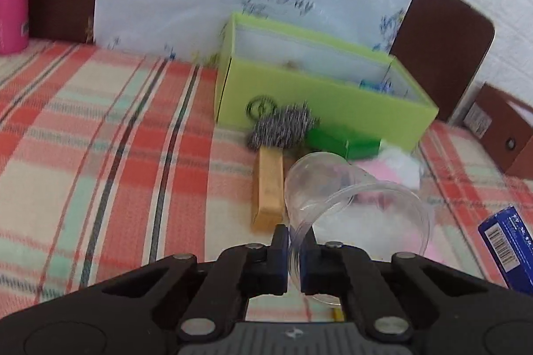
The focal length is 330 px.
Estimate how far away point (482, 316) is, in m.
0.06
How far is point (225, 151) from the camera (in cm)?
34.5
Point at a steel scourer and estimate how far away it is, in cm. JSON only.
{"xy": [282, 126], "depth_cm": 34.4}
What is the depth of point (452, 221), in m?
0.39
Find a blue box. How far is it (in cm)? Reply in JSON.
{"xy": [513, 250], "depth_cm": 17.7}
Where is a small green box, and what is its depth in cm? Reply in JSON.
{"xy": [342, 142], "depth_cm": 32.6}
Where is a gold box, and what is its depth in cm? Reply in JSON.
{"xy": [270, 192], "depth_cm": 28.5}
